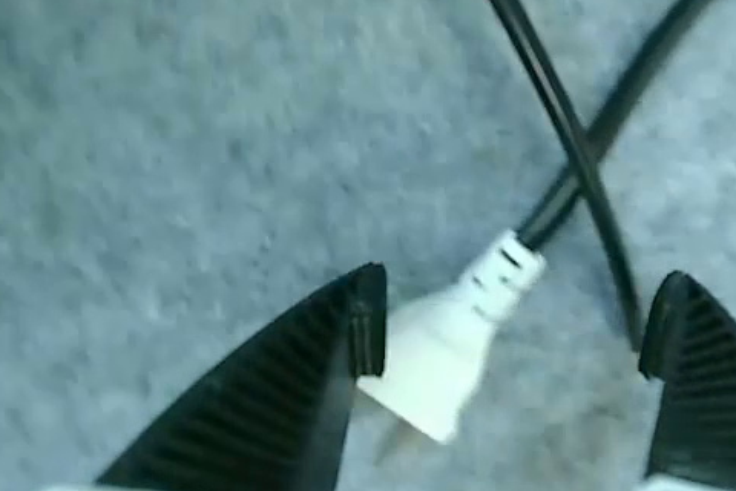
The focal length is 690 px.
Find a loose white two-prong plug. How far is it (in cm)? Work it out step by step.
Position in the image: (437, 370)
Opposite edges: (398, 416), (493, 239)
Span in pixels = sqrt((493 - 398)^2 + (416 - 239)^2) = 201 px
True span ≈ 3.5 cm
Distance from the camera = focal length * true span / span in pixels = 690 * 3.5 / 201 = 12.0 cm
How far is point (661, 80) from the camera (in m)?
0.113
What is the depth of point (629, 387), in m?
0.134
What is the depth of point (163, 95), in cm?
11.6
